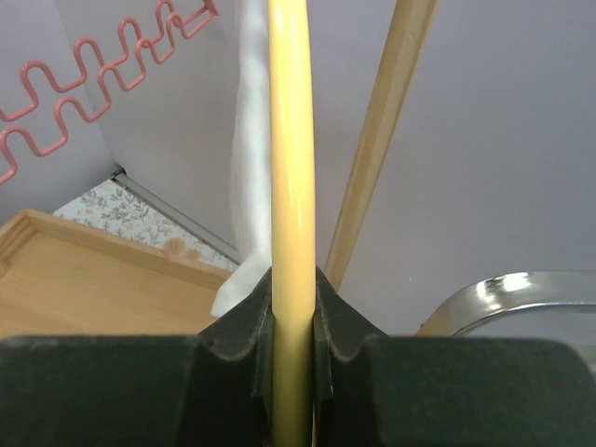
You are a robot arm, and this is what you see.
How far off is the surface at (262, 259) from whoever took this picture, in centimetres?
Close to 16.0 centimetres.
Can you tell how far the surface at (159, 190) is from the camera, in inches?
The surface at (159, 190) sits about 29.9 inches away.
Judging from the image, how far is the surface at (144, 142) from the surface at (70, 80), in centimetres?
approx 16.0 centimetres
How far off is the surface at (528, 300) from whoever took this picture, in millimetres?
About 174 millimetres.
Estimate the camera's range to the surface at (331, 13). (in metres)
0.354 metres from the camera.
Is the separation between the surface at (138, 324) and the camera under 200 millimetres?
no
